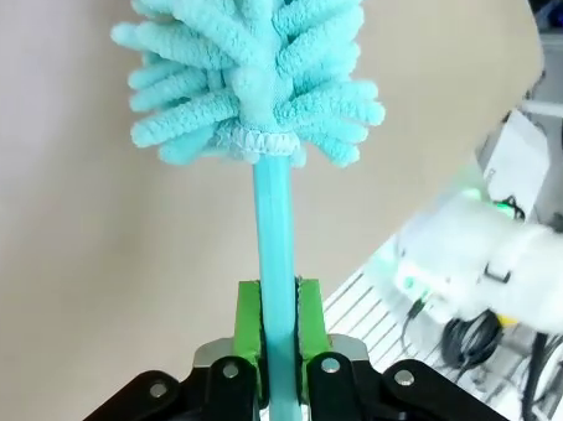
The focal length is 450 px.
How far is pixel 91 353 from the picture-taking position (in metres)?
0.29

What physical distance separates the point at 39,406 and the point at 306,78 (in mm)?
314

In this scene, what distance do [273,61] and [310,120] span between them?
0.02 metres

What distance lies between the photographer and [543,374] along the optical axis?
725 millimetres

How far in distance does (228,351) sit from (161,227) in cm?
18.8

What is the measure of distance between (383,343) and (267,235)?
1.885 ft

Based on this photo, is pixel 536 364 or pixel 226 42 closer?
pixel 226 42

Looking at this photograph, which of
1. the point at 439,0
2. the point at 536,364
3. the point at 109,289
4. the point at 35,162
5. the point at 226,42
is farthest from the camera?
the point at 536,364

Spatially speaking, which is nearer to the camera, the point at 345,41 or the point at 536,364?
the point at 345,41

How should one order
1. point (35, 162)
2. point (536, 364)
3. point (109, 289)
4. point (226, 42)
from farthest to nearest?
point (536, 364) > point (109, 289) > point (35, 162) > point (226, 42)

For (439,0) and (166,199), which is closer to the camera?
(166,199)

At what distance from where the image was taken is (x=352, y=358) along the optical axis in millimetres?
113

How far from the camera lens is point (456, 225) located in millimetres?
521

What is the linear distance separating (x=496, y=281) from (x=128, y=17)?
1.444ft

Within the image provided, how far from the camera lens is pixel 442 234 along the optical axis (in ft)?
1.74

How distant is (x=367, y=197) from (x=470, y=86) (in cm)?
15.4

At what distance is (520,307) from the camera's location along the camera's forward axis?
44.4cm

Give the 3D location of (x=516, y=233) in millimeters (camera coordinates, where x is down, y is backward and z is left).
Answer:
(27, -463, -266)

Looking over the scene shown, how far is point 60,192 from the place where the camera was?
0.26m

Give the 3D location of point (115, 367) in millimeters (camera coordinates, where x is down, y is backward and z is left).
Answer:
(116, -304, 122)

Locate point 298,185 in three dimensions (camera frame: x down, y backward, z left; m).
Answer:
(-0.019, -0.333, -0.012)

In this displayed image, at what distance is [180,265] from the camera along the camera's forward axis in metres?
0.31

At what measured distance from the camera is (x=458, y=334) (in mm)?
701
